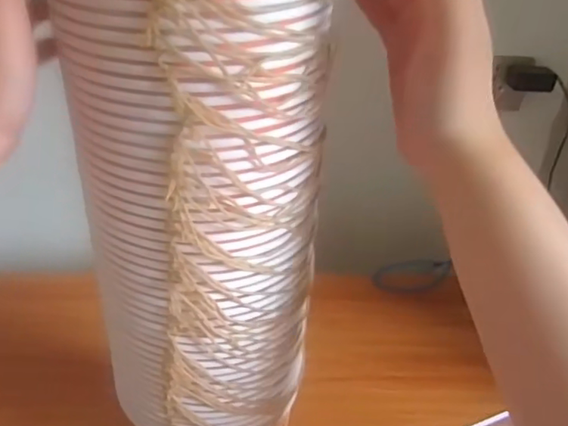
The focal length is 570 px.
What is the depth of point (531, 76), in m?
0.879
